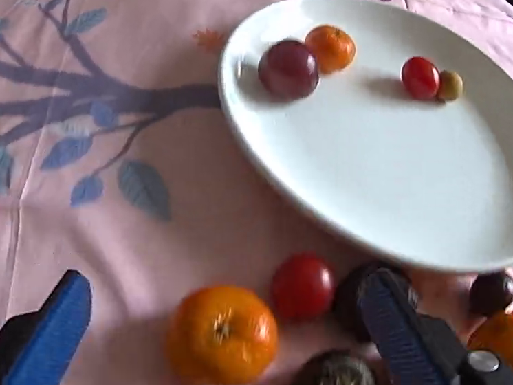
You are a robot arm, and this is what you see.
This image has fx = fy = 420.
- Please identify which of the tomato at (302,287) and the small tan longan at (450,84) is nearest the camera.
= tomato
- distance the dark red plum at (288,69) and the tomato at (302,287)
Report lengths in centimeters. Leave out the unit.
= 14
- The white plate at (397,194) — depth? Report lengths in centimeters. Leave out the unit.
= 24
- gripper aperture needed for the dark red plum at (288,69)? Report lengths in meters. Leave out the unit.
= 0.04
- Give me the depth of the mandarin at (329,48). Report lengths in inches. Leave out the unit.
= 11
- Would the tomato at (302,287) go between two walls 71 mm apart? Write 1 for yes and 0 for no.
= 1
